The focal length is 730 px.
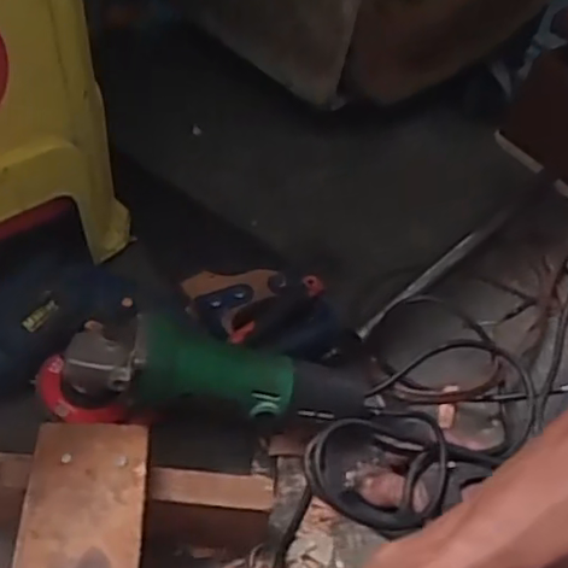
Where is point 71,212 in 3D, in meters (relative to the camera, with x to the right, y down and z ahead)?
(-0.203, -0.068, 0.678)

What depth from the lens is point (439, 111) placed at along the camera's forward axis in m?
1.033

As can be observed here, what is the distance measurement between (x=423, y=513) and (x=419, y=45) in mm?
628

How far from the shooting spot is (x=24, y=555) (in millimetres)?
457

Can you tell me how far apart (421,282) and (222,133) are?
0.319 m

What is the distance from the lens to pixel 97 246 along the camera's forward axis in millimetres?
736

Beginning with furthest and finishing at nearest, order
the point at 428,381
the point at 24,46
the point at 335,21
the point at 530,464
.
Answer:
the point at 335,21 → the point at 428,381 → the point at 24,46 → the point at 530,464

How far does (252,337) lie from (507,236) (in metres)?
0.391

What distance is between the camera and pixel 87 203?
2.268ft

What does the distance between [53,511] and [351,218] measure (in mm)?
515

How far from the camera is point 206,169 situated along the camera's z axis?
2.834 feet

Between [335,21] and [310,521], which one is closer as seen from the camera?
[310,521]

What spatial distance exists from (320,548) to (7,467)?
261 mm

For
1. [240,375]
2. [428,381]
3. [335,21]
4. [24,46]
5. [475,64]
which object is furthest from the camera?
[475,64]

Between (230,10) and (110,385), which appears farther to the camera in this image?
(230,10)

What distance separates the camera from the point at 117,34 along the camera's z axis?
973mm

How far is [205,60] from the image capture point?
97.1 centimetres

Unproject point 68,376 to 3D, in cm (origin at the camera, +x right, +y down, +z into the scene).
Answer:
(-17.8, 7.7, 59.1)

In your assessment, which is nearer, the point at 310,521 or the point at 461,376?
the point at 310,521

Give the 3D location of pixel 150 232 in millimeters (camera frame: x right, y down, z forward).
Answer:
(-145, -56, 777)

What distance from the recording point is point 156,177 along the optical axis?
0.818 m

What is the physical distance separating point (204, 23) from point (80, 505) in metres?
0.688

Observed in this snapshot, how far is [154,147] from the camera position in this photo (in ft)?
2.965
